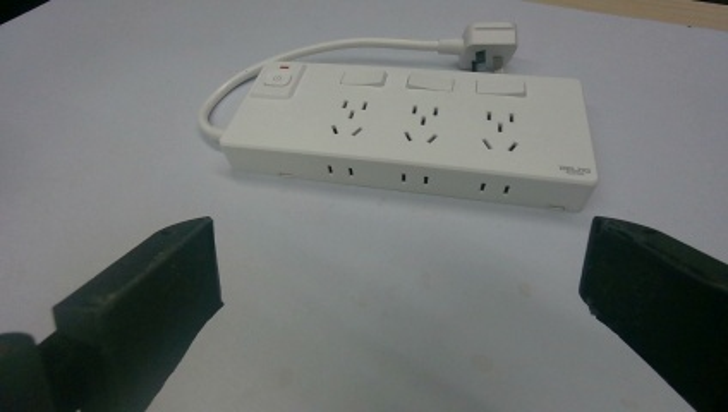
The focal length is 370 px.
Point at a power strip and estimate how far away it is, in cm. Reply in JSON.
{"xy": [478, 136], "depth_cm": 21.0}
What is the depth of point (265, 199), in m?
0.228
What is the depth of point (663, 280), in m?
0.070
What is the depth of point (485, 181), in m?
0.201
